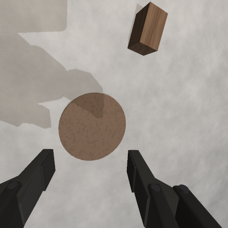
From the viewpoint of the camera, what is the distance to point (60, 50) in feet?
0.49

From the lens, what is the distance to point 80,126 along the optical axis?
175mm

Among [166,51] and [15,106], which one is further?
[166,51]

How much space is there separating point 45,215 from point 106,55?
9.58 inches

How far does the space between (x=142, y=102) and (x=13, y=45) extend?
0.613 ft

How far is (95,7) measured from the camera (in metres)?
0.16

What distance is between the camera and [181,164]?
0.29m

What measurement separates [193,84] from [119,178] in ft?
0.73

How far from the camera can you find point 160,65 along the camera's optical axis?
0.22 metres

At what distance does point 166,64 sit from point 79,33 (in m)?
0.15

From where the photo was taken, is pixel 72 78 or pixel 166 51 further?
pixel 166 51

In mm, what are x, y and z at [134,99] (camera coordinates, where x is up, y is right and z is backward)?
(23, 31, -211)

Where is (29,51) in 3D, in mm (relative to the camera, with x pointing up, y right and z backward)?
(70, -96, -137)

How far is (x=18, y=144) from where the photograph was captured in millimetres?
148

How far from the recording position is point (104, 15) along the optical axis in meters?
0.17

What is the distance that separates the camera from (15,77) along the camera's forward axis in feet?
0.44

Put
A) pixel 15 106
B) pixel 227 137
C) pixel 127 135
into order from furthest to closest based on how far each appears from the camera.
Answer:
pixel 227 137, pixel 127 135, pixel 15 106

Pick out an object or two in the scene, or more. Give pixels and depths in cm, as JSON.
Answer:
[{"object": "coaster", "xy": [92, 126], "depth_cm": 18.3}, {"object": "block", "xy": [148, 29], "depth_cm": 16.7}]
